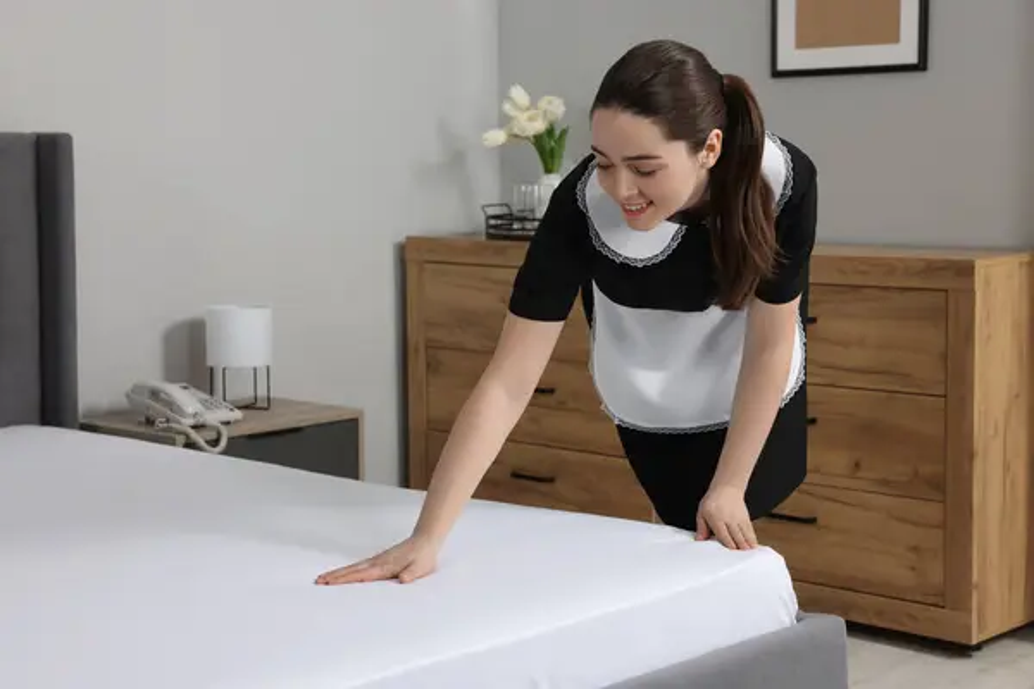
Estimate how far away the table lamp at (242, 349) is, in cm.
389.5
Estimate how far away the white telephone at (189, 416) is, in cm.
371.1
